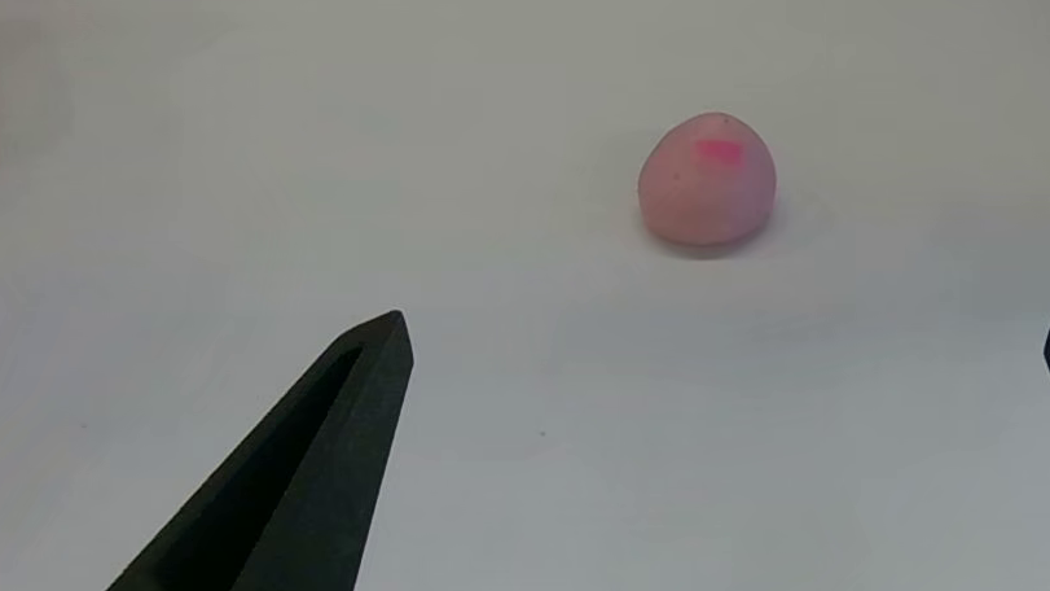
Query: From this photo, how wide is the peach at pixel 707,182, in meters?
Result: 0.062
